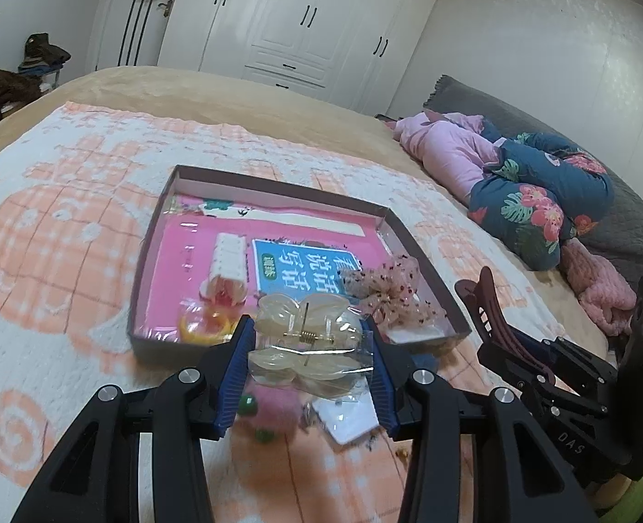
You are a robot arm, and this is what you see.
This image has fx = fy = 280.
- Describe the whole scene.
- A gripper with blue-lined jaws holds a translucent, pale hair accessory above a bed. An open box with a pink interior and several small items sits on a patterned quilt. Folded blankets, a pillow and white cabinets are in the background.
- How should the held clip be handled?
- Gently, without crushing it
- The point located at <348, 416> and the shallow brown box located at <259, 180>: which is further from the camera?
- In this photo, of the point located at <348, 416> and the shallow brown box located at <259, 180>, the more distant one is the shallow brown box.
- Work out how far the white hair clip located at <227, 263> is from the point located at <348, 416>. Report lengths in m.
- The straight-line distance between the white hair clip located at <227, 263> and the point located at <348, 416> is 0.142 m.
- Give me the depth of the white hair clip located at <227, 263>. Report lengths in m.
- In this image, the depth of the white hair clip located at <227, 263> is roughly 0.205 m.
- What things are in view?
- Box, hair accessories, blue card, quilt, blankets, pillow, cabinets, grippers
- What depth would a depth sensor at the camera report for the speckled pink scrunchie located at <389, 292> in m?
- The speckled pink scrunchie located at <389, 292> has a depth from the camera of 0.274 m.
